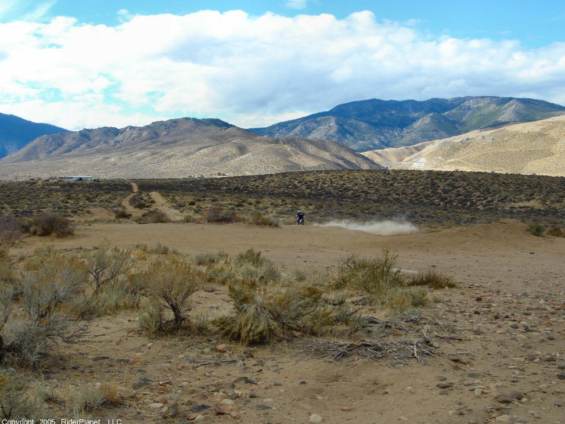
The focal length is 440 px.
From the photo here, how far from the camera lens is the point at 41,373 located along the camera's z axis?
526 centimetres

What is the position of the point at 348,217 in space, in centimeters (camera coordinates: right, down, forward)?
(535, 45, 3542)

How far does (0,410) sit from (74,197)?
47218mm

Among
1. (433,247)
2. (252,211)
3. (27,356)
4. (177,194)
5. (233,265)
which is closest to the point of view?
(27,356)

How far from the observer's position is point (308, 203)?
146 feet

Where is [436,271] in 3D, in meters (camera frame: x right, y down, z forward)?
(4.55, 1.76, 12.97)

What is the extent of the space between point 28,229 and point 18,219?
1.82 meters

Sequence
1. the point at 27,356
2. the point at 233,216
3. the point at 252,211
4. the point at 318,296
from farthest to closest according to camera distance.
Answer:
the point at 252,211
the point at 233,216
the point at 318,296
the point at 27,356

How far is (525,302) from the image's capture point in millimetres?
8921

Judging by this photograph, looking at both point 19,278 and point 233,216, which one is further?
point 233,216

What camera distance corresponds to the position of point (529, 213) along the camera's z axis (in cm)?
4233

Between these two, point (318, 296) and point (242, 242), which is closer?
point (318, 296)

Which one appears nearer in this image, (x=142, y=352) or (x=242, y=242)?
(x=142, y=352)

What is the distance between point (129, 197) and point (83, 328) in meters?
44.3

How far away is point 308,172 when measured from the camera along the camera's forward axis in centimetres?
7590

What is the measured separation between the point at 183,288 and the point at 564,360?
18.2ft

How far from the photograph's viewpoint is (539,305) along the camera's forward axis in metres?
8.66

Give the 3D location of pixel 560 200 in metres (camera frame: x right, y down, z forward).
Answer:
(29.43, -1.26, 46.36)

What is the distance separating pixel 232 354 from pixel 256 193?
49353mm

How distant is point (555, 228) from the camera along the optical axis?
77.2 feet

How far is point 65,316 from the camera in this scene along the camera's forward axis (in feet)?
19.4

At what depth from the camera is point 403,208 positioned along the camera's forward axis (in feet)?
142

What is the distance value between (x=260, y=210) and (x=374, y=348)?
32.9 metres
